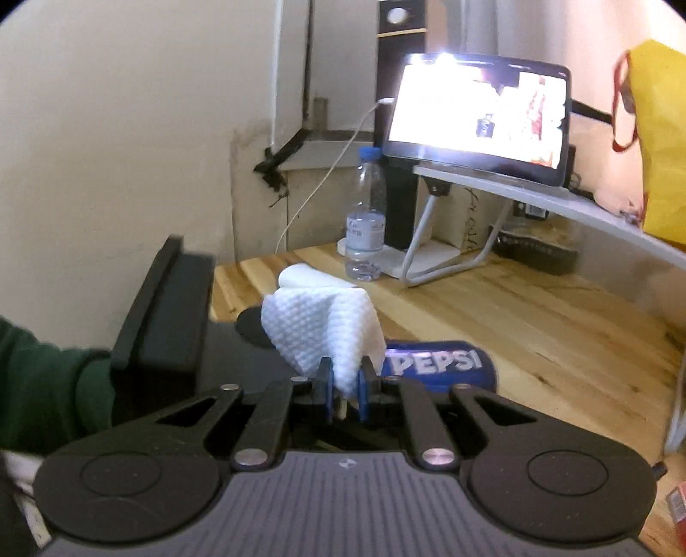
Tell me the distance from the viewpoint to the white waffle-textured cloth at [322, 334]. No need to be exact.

13 cm.

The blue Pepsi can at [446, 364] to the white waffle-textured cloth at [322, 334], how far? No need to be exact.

10 cm.

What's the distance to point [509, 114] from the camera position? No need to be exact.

31 cm.

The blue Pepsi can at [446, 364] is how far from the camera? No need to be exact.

19 cm.

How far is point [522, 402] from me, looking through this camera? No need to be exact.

30 cm.

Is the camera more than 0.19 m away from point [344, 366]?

No.

